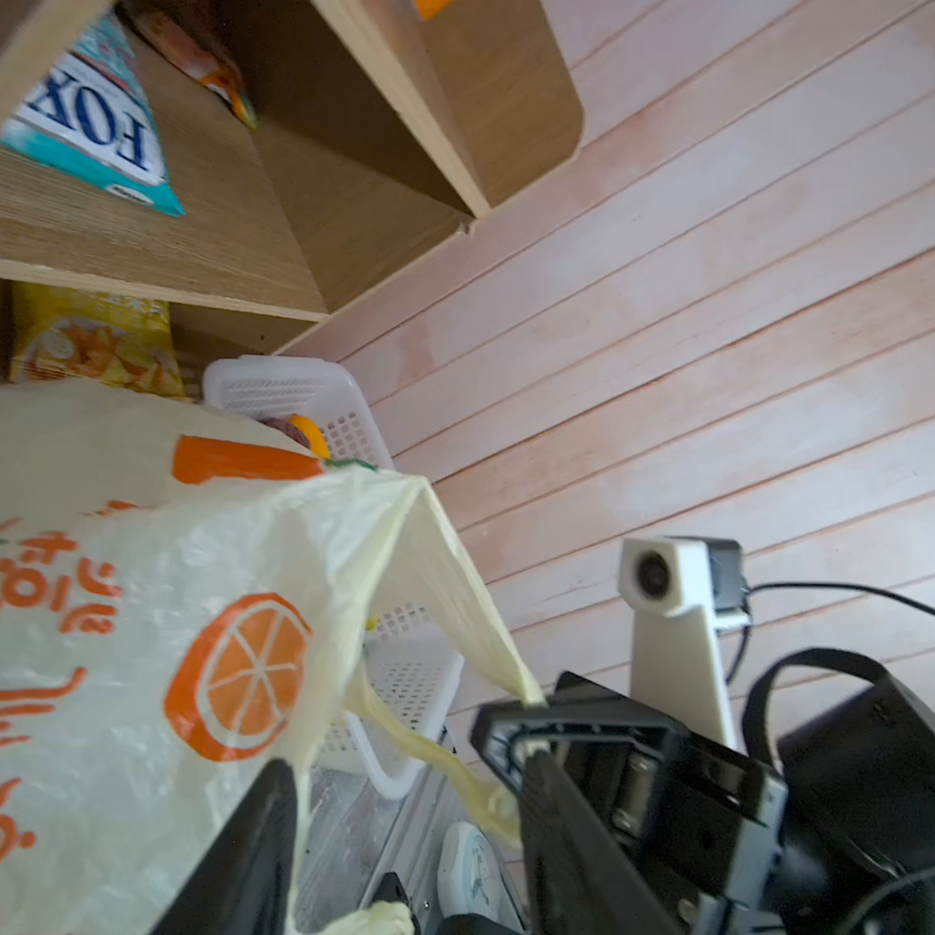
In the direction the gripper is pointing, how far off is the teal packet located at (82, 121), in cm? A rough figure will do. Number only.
20
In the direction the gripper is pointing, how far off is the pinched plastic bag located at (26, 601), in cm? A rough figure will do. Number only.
6
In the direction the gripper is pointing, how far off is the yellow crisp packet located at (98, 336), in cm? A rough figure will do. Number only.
33
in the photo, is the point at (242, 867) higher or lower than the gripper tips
lower
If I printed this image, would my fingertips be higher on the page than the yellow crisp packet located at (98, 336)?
no
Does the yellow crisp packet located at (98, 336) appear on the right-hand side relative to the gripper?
no
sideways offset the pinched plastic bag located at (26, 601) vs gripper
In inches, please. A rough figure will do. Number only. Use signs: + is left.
4
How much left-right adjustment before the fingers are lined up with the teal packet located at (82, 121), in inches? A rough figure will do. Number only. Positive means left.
5
